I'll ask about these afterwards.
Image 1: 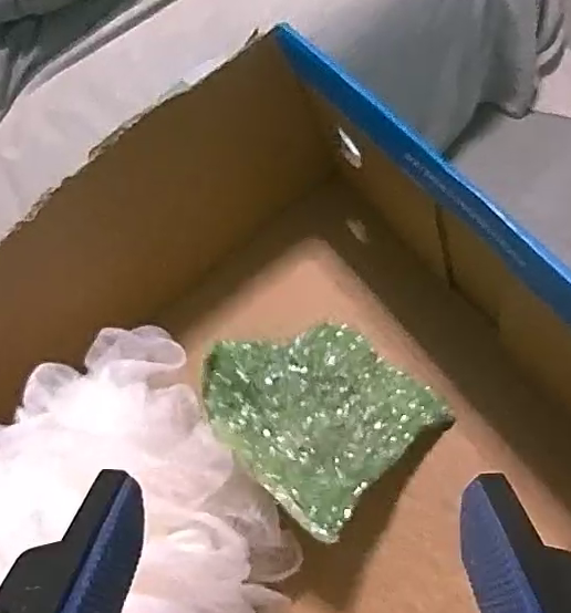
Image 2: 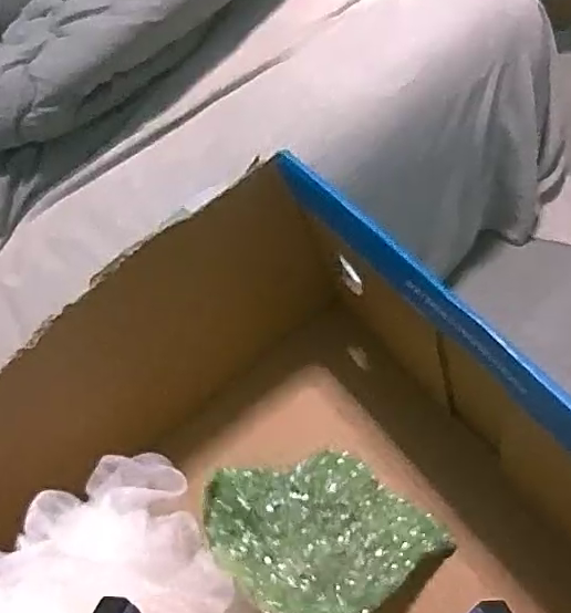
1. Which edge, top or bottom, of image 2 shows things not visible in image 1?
top
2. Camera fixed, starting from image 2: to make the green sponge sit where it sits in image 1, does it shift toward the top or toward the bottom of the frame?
toward the top
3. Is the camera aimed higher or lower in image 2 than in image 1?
higher
